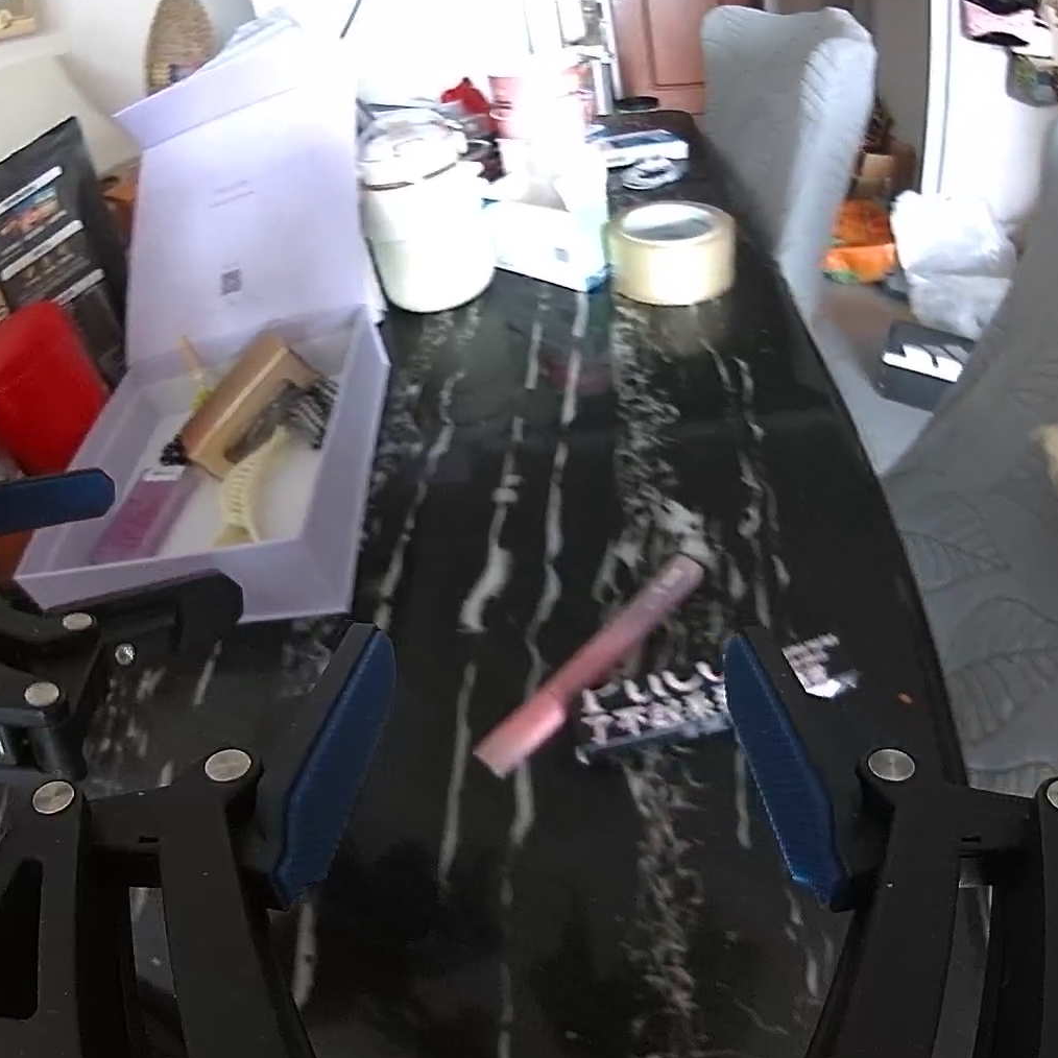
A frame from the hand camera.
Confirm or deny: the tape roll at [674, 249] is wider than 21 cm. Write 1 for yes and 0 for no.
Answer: 0
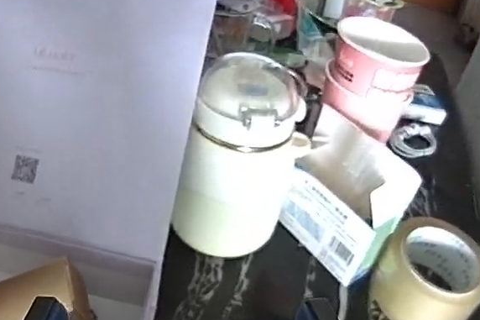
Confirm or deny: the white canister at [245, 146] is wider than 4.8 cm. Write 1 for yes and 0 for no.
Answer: 1
